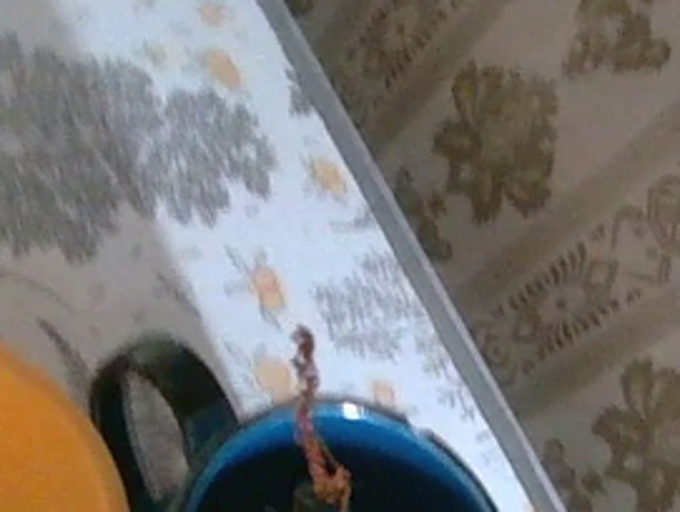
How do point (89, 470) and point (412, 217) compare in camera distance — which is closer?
point (89, 470)

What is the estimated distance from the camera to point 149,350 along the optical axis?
0.743 ft

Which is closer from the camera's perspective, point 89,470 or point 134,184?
point 89,470

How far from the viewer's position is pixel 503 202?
1.371 ft

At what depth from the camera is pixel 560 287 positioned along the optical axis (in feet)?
1.322

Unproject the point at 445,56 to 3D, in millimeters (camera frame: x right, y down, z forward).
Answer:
(44, -83, 429)

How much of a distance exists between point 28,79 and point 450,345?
18.5 cm

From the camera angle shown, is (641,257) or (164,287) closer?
(164,287)

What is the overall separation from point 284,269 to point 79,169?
0.258ft

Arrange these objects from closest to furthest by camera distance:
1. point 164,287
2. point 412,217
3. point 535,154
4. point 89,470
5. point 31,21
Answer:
point 89,470
point 164,287
point 31,21
point 535,154
point 412,217

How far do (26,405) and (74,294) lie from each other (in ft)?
0.309

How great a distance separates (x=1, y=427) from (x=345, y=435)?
81mm

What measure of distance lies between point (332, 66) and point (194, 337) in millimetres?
208

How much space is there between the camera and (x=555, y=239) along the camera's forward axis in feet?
1.311

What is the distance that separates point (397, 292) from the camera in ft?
1.228

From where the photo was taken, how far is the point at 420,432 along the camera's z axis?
0.237 meters

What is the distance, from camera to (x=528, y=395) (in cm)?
42.6

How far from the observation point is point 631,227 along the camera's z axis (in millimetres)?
371

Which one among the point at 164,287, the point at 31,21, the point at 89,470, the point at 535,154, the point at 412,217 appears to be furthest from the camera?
the point at 412,217

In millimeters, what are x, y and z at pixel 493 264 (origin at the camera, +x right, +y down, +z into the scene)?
(66, 5, 429)

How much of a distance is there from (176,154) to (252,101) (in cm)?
4.6

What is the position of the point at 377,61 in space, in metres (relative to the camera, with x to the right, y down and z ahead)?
(0.017, -0.087, 0.461)

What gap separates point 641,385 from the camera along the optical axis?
379 mm
